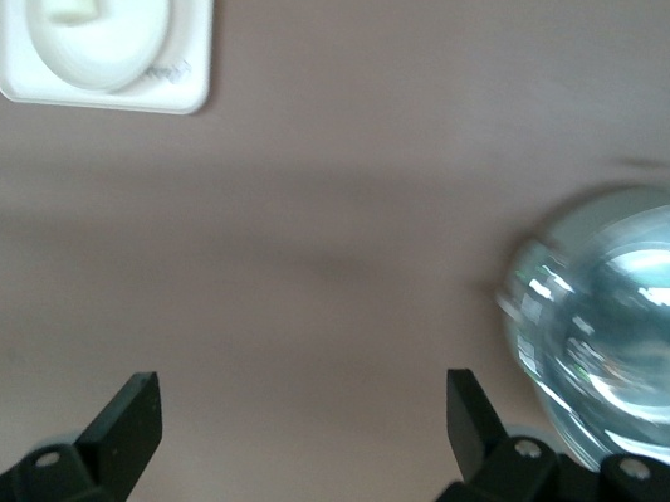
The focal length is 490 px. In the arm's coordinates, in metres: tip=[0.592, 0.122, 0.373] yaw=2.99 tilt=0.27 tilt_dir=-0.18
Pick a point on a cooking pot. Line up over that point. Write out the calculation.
Cooking pot: pixel (635, 326)
Spot straight below the gripper: (418, 220)
Error right in the image: about 0.205 m
Error up in the image: about -0.087 m
Image right, in the arm's axes = (cos(yaw), sin(yaw)) = (cos(2.99), sin(2.99)) = (-0.989, 0.151)
Image up, in the arm's axes = (-sin(yaw), cos(yaw)) = (-0.151, -0.989)
Move = error right * image right + error up * image up = 0.205 * (-0.989, 0.151) + (-0.087) * (-0.151, -0.989) = (-0.190, 0.117) m
Target = tip + move = (0.592, 0.122) + (-0.190, 0.117) = (0.402, 0.239) m
Distance to move = sqrt((-0.190)^2 + 0.117^2) = 0.223 m
Already lined up (within 0.02 m)? 0.223 >= 0.02, so no
